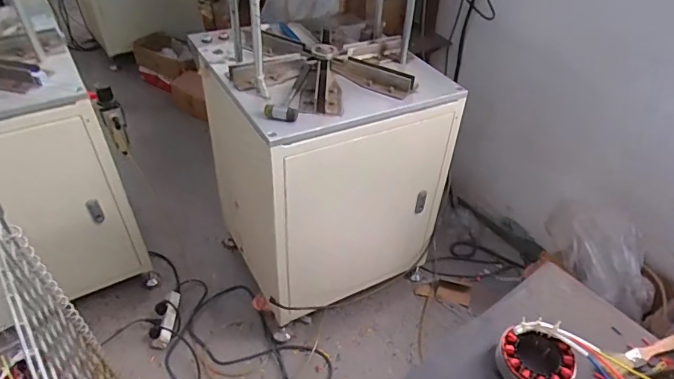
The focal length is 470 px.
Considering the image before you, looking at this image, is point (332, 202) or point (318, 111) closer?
point (318, 111)

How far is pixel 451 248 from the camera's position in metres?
1.751

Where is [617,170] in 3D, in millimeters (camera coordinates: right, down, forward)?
(809, -55, 1321)

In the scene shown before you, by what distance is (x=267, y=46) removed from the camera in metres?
1.253

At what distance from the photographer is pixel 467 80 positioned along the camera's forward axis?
1.712 m

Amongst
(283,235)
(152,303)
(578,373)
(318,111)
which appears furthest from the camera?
(152,303)

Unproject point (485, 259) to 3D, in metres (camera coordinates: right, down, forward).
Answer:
(0.542, 0.254, 1.682)

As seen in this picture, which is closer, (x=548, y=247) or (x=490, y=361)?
(x=490, y=361)

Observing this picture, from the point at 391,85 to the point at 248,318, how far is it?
2.820ft

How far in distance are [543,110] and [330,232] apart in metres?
0.836

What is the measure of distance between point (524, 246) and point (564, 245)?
41.1cm

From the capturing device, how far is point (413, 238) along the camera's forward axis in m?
1.432

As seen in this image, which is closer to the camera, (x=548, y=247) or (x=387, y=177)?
(x=387, y=177)

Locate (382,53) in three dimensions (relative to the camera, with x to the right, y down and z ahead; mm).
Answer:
(126, -375, 1305)

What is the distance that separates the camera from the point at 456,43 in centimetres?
166.9

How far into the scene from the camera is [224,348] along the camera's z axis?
1.416m

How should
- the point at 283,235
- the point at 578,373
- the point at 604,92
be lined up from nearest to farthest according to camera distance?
1. the point at 578,373
2. the point at 283,235
3. the point at 604,92

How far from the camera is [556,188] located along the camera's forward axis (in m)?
1.552

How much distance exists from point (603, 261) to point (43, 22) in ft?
5.271

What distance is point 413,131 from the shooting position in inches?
46.56

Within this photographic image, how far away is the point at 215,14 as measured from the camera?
8.955 feet

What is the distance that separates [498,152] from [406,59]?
2.157ft

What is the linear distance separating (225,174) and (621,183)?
3.834 ft
